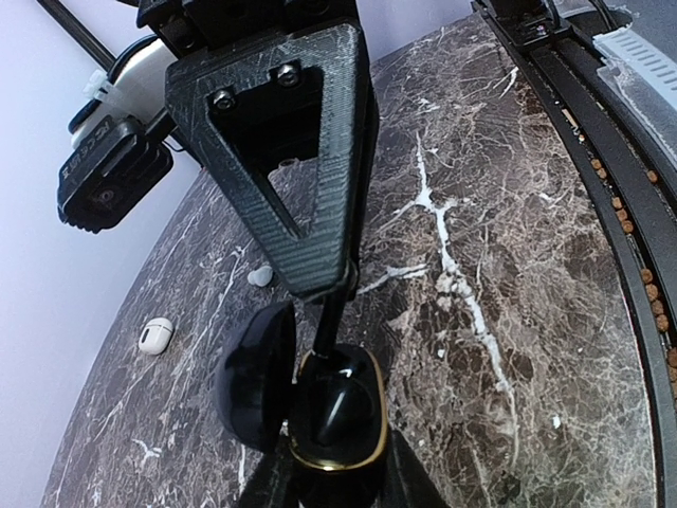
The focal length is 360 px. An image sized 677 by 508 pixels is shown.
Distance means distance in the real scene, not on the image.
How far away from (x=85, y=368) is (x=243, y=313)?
1.465ft

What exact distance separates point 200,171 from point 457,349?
84.7cm

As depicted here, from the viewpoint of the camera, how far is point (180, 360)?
34.0 cm

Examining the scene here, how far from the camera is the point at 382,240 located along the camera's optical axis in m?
0.263

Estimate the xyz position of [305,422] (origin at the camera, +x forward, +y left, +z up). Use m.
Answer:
(0.076, 0.006, -0.037)

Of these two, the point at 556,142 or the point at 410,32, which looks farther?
the point at 410,32

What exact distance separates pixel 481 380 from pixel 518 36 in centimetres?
36.3

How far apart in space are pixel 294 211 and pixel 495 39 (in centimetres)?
32.4

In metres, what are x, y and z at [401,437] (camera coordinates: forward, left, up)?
(0.084, -0.018, -0.047)

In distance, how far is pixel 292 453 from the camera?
70 millimetres

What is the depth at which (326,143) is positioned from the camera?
0.096 metres

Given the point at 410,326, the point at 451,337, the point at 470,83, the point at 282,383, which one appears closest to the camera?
the point at 282,383

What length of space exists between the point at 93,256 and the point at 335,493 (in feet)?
2.331

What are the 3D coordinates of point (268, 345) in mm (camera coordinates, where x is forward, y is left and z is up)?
(81, 14, -21)

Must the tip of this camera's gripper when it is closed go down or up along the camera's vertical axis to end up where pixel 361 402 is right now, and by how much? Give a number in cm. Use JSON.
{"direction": "up", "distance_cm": 2.1}

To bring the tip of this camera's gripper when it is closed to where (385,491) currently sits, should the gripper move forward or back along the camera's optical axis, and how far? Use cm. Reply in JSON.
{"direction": "back", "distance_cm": 2.4}

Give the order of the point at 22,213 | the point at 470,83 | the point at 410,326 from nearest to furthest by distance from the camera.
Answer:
the point at 410,326
the point at 470,83
the point at 22,213

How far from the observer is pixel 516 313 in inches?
6.44

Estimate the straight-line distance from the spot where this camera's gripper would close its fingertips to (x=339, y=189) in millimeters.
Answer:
72

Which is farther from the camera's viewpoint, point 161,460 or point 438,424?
point 161,460

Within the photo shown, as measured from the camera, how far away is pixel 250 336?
0.279 feet

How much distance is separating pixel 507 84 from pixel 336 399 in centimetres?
33.0

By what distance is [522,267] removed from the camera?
17.7cm

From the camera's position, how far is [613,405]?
0.107 metres

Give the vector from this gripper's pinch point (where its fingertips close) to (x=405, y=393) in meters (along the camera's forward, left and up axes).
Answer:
(0.084, -0.037, -0.017)

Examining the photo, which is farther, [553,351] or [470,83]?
[470,83]

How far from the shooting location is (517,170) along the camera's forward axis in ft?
0.719
